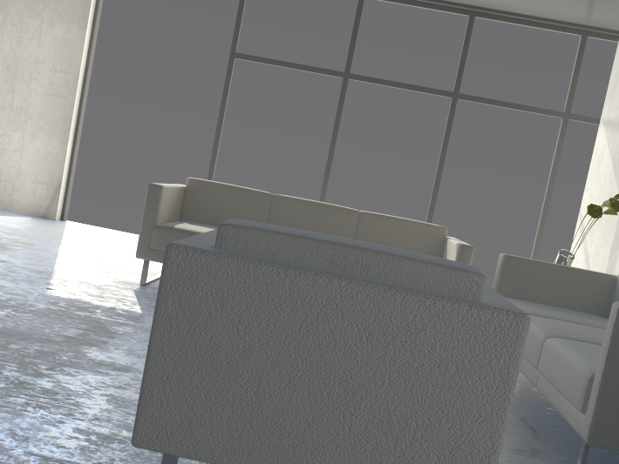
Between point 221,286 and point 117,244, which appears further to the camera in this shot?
point 117,244

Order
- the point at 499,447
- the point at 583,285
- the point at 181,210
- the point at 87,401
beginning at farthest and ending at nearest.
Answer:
the point at 181,210 > the point at 583,285 > the point at 87,401 > the point at 499,447

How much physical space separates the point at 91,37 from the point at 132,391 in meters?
5.13

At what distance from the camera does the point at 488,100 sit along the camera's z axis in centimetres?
676

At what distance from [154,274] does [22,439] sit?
3.04 m

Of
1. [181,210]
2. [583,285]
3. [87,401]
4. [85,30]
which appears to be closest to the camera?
[87,401]

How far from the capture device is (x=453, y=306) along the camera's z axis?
154 centimetres

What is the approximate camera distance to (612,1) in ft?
19.1

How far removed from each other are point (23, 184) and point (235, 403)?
587cm

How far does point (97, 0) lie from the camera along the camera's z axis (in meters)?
6.85

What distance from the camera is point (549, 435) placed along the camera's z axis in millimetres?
2935

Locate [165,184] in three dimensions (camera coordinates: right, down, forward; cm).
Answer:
(-85, -28, 455)

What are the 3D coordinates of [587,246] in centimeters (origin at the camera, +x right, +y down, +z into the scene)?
(192, 10, 542)

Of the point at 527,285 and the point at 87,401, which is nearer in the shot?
the point at 87,401

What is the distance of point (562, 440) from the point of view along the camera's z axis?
291 cm

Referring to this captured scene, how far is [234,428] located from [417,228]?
11.4 feet

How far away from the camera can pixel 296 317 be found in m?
1.56

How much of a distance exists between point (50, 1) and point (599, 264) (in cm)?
501

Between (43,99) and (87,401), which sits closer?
(87,401)

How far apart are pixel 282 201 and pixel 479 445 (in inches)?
138

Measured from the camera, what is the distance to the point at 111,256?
536cm

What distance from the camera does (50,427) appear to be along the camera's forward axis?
2018mm

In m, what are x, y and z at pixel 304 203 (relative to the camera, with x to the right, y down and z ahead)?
(-0.03, -0.18, 4.95)
